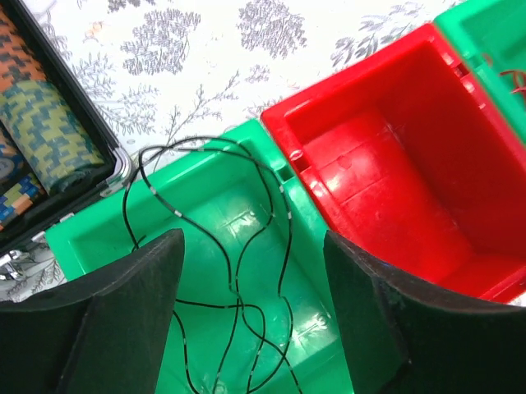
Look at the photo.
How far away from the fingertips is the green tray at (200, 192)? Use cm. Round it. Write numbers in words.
seven centimetres
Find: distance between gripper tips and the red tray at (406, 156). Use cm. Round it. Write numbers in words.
sixteen centimetres
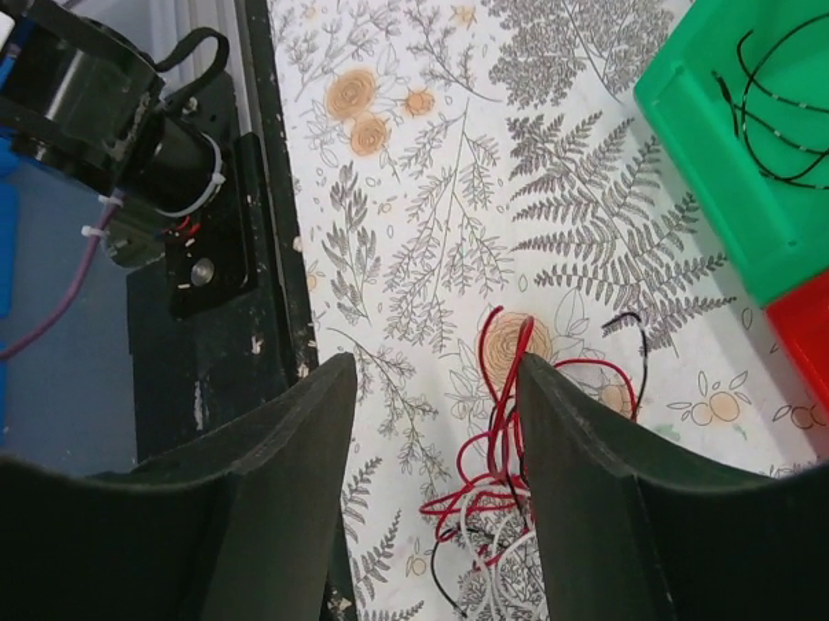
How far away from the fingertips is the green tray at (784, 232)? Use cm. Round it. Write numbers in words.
fifteen centimetres
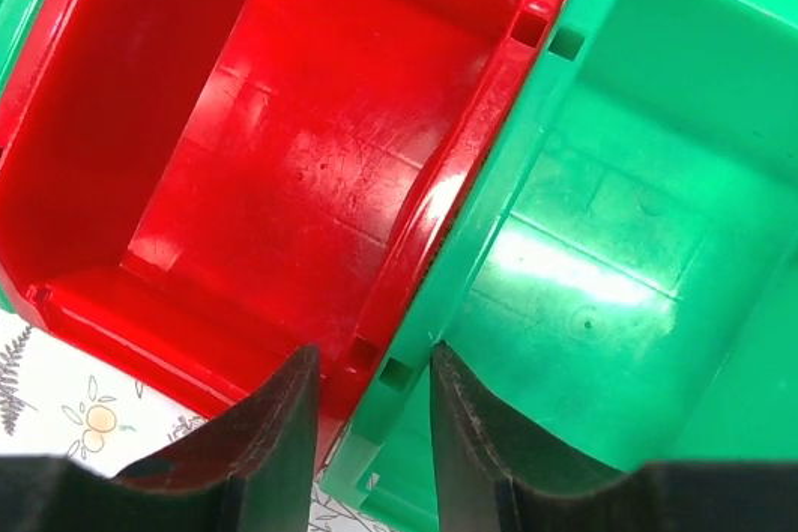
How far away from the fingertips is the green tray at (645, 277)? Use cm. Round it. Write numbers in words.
twelve centimetres
